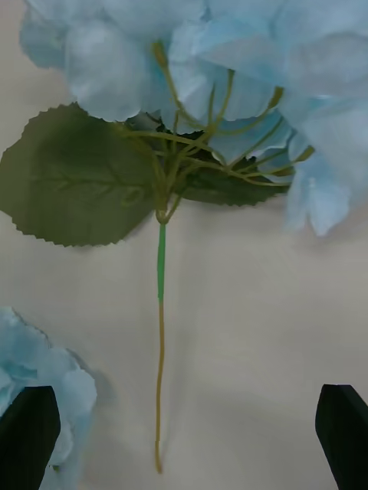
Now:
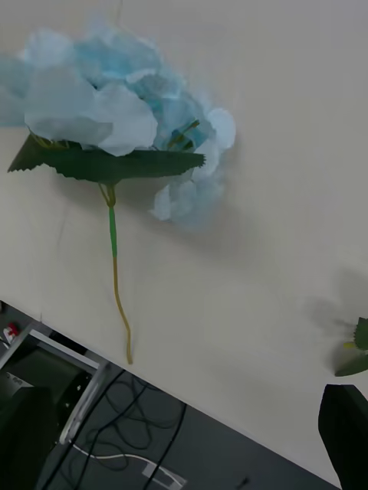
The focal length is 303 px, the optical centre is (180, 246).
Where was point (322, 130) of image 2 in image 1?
[187, 369]
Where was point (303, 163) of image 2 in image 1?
[179, 399]
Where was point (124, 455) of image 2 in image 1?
out of view
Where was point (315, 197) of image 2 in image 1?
[203, 430]
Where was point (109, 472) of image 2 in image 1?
out of view
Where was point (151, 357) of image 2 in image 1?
out of view
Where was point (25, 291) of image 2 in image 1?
out of view
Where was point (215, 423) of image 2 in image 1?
out of view
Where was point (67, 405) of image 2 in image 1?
out of view
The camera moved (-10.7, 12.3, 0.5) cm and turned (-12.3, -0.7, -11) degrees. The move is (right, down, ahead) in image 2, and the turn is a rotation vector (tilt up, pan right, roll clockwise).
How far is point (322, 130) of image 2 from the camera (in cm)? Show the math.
Same point in image 1: (187, 369)
Lens distortion: small
Without the rotation = (187, 369) rotated by (12.3, 0.7, 11) degrees = (174, 298)
Shift in y = 298 - 130 = 168 px
Pixels from centre = 298 - 246 = 52 px
Depth = (focal length * move down - pixels from centre * move ahead) / shift = (303 * 12.3 - 52 * 0.5) / 168 = (3726.9 - 26) / 168 = 3700.9 / 168 = 22.0 cm
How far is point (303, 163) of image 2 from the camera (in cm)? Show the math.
Same point in image 1: (179, 399)
Lens distortion: small
Without the rotation = (179, 399) rotated by (12.3, 0.7, 11) degrees = (162, 322)
Shift in y = 322 - 163 = 159 px
Pixels from centre = 322 - 246 = 76 px
Depth = (focal length * move down - pixels from centre * move ahead) / shift = (303 * 12.3 - 76 * 0.5) / 159 = (3726.9 - 38) / 159 = 3688.9 / 159 = 23.2 cm
